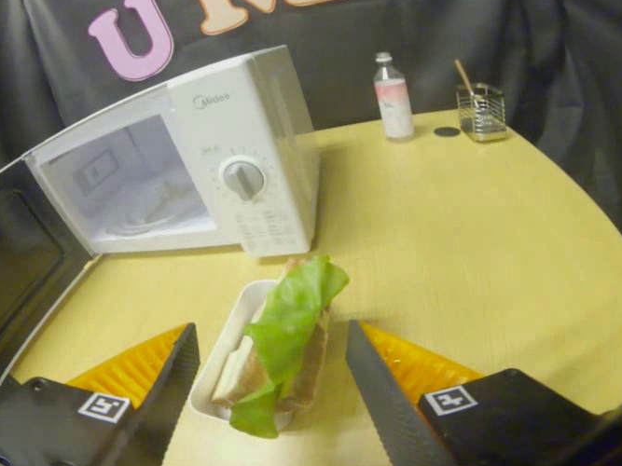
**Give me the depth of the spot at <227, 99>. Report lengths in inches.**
9.0 in

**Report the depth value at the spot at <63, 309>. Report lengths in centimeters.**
33.5 cm

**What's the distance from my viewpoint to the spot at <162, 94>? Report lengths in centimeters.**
23.7 cm

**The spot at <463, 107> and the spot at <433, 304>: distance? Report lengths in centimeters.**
45.1 cm

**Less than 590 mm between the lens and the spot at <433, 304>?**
yes

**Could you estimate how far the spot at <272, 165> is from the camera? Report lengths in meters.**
0.281 m

